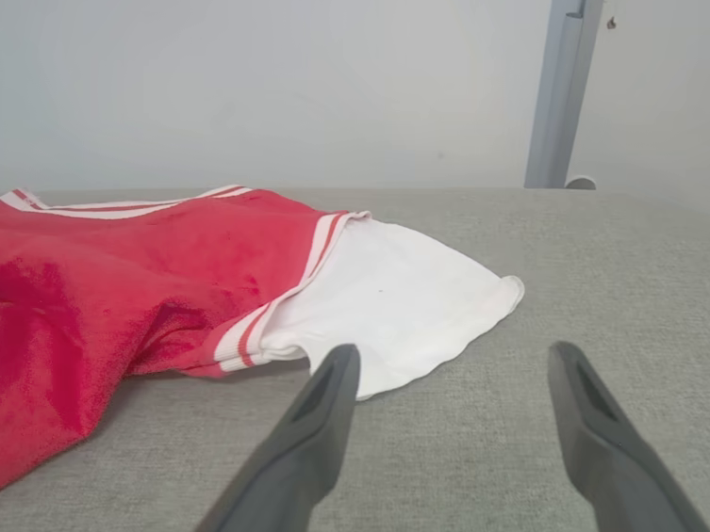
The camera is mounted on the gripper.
Question: Pick the farther one: the grey post located at (564,62) or the spot at (595,430). Answer in JSON.
Answer: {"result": "grey post located at (564,62)"}

Question: the depth at the pale wall located at (171,52)? Answer in m. A rough figure will do. Answer in JSON.
Answer: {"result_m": 0.45}

Question: What distance separates the spot at (472,32) from the camera? Answer in m. A rough figure will do. Answer in JSON.
Answer: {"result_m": 0.41}

